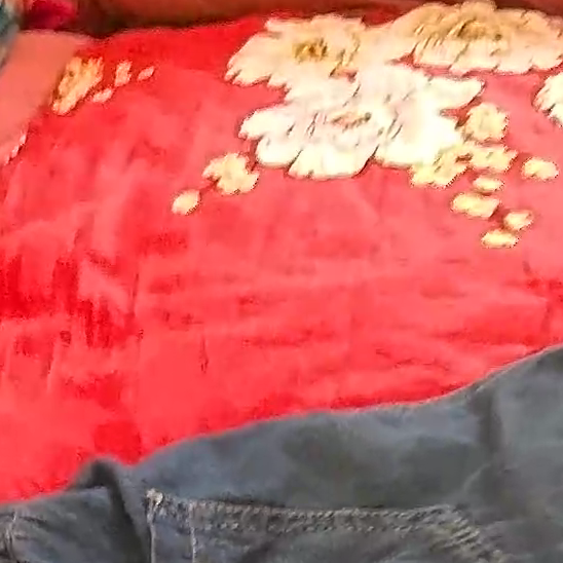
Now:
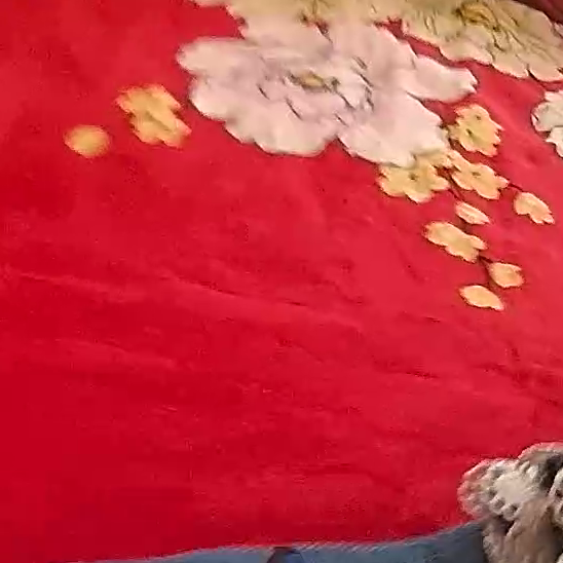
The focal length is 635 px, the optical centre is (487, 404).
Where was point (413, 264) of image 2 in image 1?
[444, 227]
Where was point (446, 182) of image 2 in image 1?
[464, 166]
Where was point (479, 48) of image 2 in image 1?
[483, 57]
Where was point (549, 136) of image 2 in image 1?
[551, 111]
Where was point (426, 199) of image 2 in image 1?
[450, 182]
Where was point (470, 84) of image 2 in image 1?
[477, 88]
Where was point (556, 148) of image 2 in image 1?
[558, 119]
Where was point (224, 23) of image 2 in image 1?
[270, 93]
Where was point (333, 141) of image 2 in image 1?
[371, 158]
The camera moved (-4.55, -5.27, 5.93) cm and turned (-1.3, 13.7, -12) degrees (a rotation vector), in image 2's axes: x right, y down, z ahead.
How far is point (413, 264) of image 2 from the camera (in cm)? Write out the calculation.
Same point in image 1: (444, 227)
Lens distortion: small
Corrected for the turn = (444, 227) rotated by (1.3, -13.7, 12) degrees = (328, 182)
Shift in x = 328 - 413 = -85 px
Pixels from centre = 328 - 487 = -159 px
Depth = (focal length * move right - pixels from centre * move ahead) / shift = (635 * (-4.55) - (-159) * 5.93) / (-85) = (-2889.25 - (-942.87)) / (-85) = -1946.38 / (-85) = 22.9 cm
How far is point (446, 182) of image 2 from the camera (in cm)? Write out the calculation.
Same point in image 1: (464, 166)
Lens distortion: too large to triangulate
Depth ≈ 27.9 cm
